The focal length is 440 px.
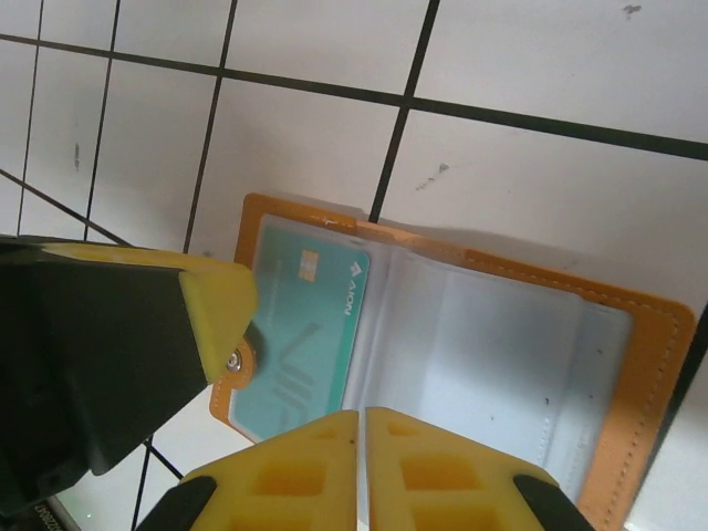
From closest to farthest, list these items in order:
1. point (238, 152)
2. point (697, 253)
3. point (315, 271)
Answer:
point (697, 253) < point (315, 271) < point (238, 152)

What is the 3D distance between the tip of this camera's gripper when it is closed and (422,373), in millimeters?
51

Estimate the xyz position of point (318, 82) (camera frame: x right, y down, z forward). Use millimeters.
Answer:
(-14, -72, 168)

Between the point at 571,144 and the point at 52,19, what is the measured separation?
1.103 feet

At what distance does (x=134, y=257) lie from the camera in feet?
0.437

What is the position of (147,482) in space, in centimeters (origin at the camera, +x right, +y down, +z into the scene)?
(-11.6, 12.0, 24.4)

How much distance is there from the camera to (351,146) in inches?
6.33

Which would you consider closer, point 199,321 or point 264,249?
point 199,321

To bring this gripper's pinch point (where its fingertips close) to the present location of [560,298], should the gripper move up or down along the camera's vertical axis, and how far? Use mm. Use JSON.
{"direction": "up", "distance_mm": 27}

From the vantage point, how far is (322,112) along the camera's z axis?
0.550 ft

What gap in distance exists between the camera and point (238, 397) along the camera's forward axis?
192 millimetres

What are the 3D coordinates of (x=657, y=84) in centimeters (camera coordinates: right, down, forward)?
(7.7, -4.7, 10.9)

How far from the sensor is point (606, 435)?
11.4cm

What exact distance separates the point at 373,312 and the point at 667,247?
0.281ft

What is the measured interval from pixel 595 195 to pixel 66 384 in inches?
5.67

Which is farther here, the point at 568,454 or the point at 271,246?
the point at 271,246

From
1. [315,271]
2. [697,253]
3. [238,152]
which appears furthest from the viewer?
[238,152]

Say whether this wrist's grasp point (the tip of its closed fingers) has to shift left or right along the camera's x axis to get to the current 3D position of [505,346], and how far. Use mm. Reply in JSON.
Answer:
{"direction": "right", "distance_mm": 41}

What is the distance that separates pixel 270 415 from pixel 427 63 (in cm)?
14.6

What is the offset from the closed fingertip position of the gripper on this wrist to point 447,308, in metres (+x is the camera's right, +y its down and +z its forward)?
(0.027, -0.023, 0.042)

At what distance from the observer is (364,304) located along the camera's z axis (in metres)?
0.152

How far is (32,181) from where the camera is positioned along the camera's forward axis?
0.314 meters

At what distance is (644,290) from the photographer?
112 millimetres

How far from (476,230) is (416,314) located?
0.107 feet

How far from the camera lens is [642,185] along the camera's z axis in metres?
0.112

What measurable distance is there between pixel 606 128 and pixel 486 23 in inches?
1.94
